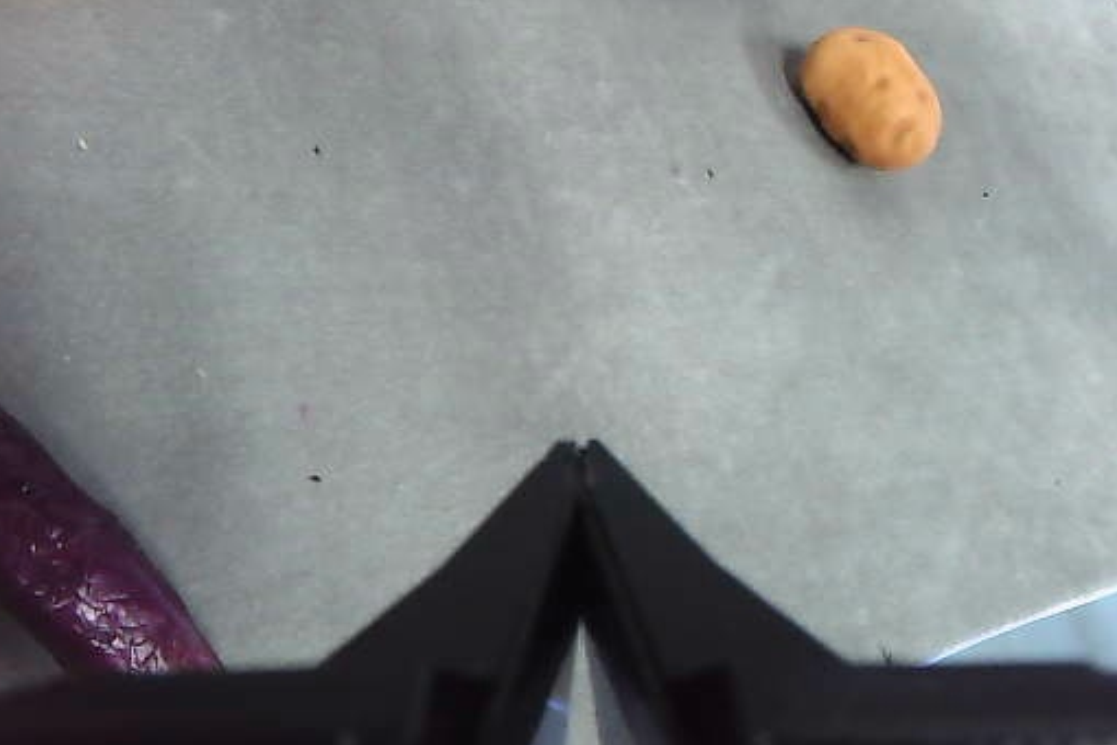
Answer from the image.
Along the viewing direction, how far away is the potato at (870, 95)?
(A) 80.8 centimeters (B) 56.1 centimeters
(B) 56.1 centimeters
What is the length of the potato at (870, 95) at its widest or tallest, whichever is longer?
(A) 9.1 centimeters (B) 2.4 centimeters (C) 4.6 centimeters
(A) 9.1 centimeters
